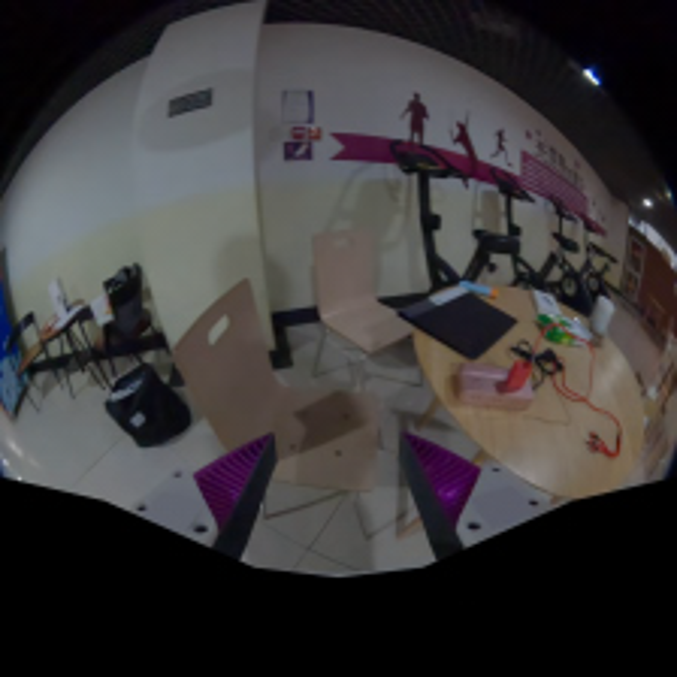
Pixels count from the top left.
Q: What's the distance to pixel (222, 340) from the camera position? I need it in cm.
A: 63
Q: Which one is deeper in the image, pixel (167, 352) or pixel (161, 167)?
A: pixel (167, 352)
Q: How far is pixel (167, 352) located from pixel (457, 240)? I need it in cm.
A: 276
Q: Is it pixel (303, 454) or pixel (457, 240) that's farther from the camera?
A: pixel (457, 240)
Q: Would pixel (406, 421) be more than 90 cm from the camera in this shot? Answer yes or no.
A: Yes
